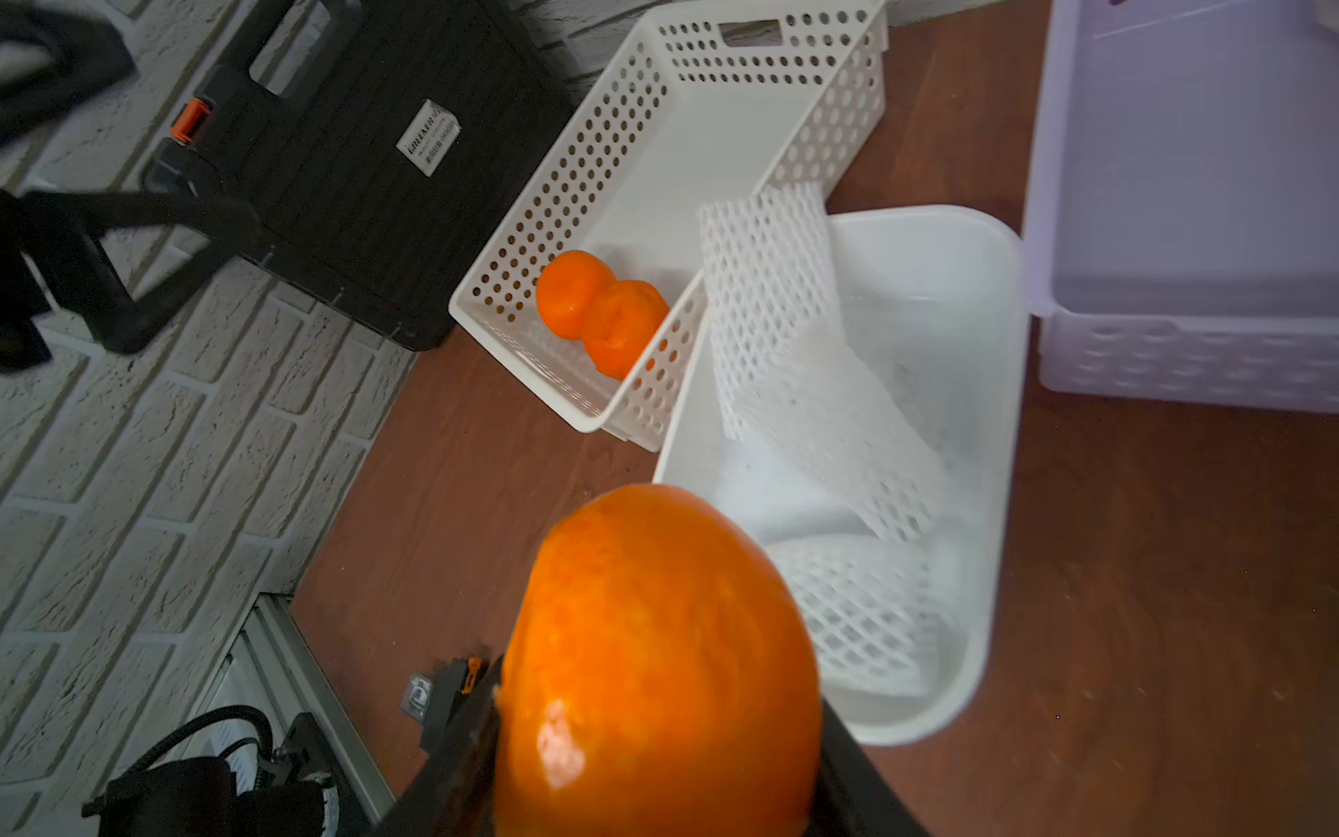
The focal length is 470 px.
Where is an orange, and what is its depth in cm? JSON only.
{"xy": [574, 277], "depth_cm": 40.6}
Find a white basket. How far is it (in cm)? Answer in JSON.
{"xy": [704, 120], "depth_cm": 46.9}
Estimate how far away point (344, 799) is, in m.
0.39
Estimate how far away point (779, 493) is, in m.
0.29
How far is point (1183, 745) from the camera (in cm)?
18.2
